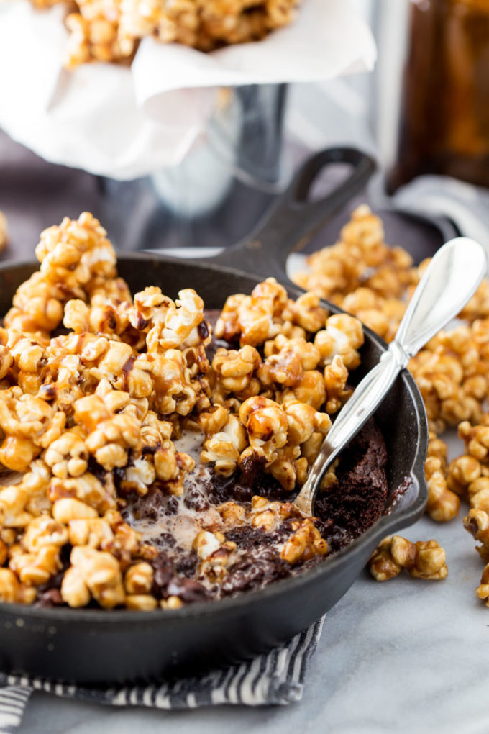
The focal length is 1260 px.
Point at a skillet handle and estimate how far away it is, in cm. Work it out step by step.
Pixel: (297, 215)
Opposite edges: (238, 269), (362, 152)
Size in the image = √((362 - 238)² + (269 - 152)²) = 170 px
Physical size ≈ 9.8 cm
Distance = focal length × physical size / size in the image = 1260 × 9.8 / 170 = 72.6 cm
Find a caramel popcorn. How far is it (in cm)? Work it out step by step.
Pixel: (408, 559)
Opposite edges: (370, 558), (445, 560)
Size in the image = √((445 - 370)² + (560 - 558)²) = 75 px
Physical size ≈ 3.6 cm
Distance = focal length × physical size / size in the image = 1260 × 3.6 / 75 = 60.5 cm
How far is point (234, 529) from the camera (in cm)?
55.3
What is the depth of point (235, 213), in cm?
91.4
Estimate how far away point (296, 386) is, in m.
0.593
